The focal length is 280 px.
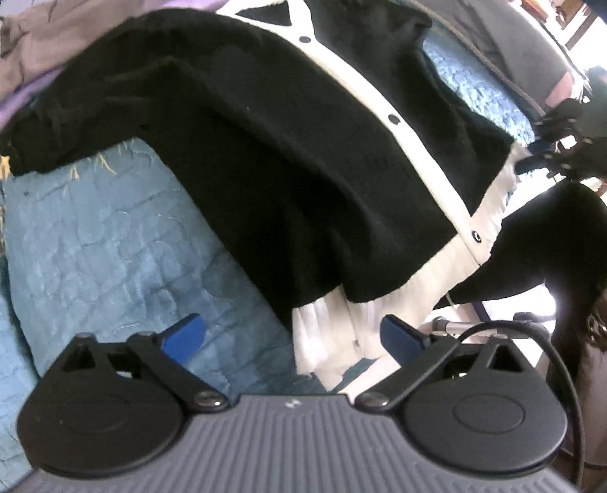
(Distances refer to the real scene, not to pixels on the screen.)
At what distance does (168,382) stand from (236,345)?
102 mm

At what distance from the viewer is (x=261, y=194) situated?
0.174 m

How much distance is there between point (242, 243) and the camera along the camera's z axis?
0.173m

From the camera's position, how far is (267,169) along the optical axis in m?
0.175

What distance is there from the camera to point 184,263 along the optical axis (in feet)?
0.557

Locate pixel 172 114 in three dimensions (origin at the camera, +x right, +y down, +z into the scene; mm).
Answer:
(-86, -97, 177)

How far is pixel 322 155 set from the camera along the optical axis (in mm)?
188

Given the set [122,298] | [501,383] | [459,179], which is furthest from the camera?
[459,179]

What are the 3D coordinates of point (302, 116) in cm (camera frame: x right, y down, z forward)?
(0.8, -9.7, 19.5)

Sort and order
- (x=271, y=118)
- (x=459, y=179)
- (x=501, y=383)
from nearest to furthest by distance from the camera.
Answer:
(x=501, y=383) < (x=271, y=118) < (x=459, y=179)

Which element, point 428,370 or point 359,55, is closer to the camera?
point 428,370

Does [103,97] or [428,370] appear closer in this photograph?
[428,370]

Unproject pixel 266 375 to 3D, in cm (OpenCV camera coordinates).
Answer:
(-1.5, 7.7, 16.3)

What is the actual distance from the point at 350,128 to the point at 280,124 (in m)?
0.055

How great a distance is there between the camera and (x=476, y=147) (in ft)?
0.762

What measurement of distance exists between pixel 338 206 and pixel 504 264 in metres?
0.301

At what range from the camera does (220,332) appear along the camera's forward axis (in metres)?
0.164

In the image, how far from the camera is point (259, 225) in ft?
0.566

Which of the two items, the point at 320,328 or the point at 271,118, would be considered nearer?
the point at 320,328

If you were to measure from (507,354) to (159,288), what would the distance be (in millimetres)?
181

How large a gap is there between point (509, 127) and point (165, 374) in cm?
47.3

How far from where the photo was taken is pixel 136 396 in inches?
2.15

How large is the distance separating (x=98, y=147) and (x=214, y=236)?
12.5 cm
